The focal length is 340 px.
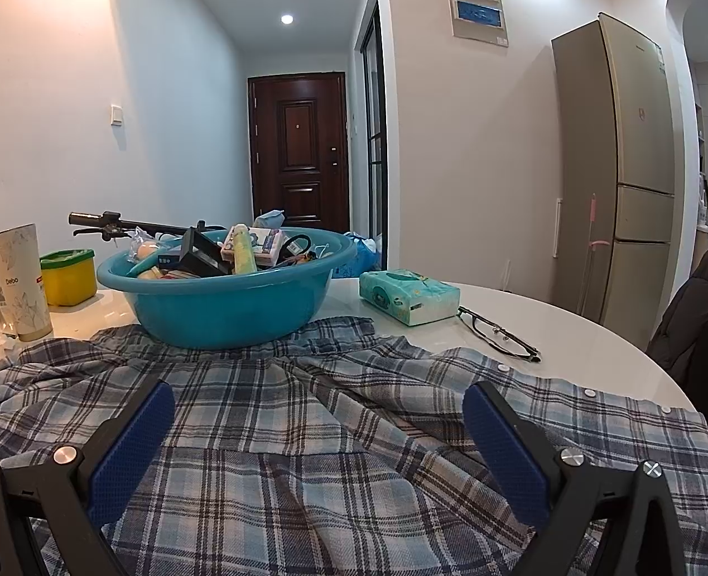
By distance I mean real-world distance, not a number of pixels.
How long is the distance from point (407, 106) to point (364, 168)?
71.91 inches

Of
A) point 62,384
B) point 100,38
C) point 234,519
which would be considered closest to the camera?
point 234,519

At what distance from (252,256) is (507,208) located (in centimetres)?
156.5

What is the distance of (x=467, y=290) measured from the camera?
546 mm

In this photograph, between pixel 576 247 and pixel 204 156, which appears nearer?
pixel 576 247

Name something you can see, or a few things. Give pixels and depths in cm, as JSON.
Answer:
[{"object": "tissue pack", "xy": [410, 298], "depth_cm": 41.3}, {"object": "patterned cup", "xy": [20, 281], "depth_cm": 30.5}, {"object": "yellow tub", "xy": [68, 277], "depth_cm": 44.6}, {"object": "plaid shirt", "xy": [318, 446], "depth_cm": 22.1}, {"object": "white table", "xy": [569, 323], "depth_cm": 41.9}, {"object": "teal basin", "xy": [223, 306], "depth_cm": 30.9}]

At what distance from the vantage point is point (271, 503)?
17.4 cm

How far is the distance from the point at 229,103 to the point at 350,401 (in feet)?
10.996

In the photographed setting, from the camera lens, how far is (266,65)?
3.396m

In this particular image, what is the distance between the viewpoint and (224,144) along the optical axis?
8.936 feet

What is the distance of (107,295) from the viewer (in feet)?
1.702

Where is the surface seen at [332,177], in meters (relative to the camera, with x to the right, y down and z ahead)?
(-0.240, -1.327, 4.002)

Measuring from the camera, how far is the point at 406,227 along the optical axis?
160.3 cm

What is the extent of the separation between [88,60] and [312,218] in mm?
3384

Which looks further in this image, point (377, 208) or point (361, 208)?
point (361, 208)

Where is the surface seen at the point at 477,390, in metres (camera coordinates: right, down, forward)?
(0.038, 0.030, 0.095)

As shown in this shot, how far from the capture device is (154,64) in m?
1.326

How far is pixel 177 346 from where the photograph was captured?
0.350m
